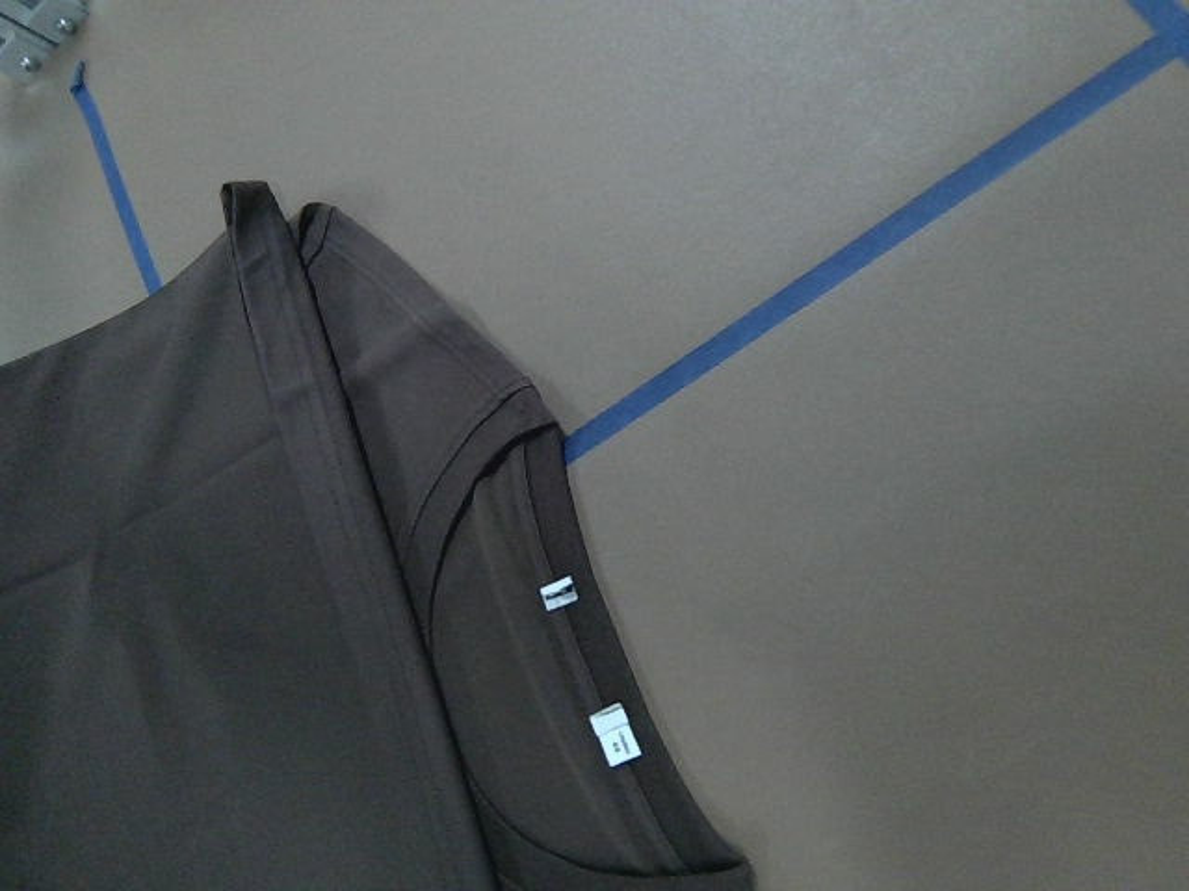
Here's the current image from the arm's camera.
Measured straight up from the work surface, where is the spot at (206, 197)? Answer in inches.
0.0

